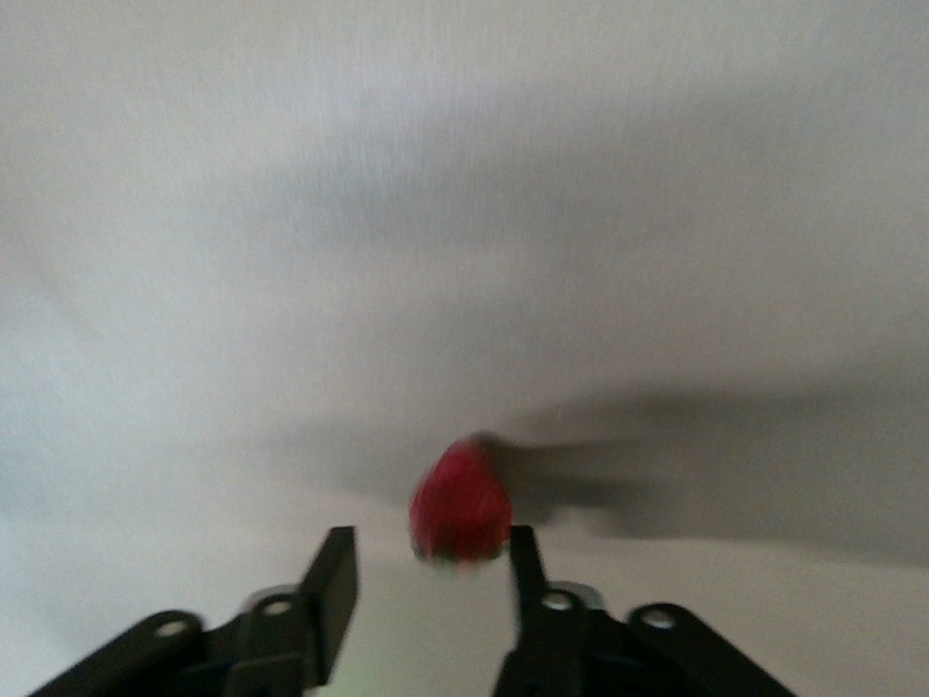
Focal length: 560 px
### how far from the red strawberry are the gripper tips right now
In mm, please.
20 mm.

